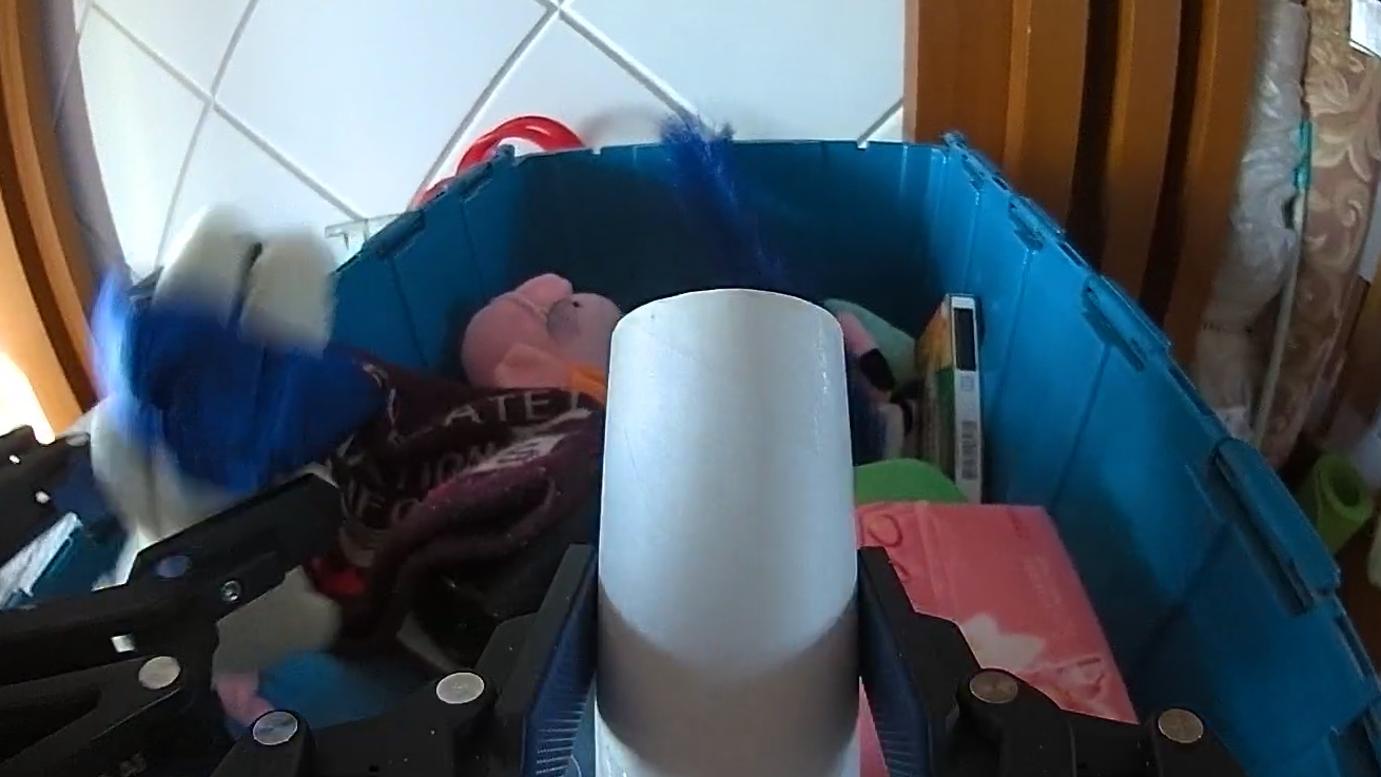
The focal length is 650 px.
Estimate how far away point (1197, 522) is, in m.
0.144
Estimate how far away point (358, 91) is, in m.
0.719
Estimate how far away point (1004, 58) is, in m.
0.549
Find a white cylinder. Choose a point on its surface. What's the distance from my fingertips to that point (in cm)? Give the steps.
Where the fingertips would meet: pixel (731, 568), depth ~ 12.9 cm
White cylinder: pixel (725, 716), depth ~ 9.1 cm
Ahead = object depth - fingertip depth = 9.1 - 12.9 = -3.8 cm
Right of the fingertips ~ -0.1 cm
Down from the fingertips ~ 1.4 cm
Straight-line distance = sqrt(ahead**2 + right**2 + down**2) = sqrt((-3.8)**2 + (-0.1)**2 + 1.4**2) = 4.1 cm
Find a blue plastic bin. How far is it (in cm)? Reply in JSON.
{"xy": [1152, 530], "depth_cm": 16.8}
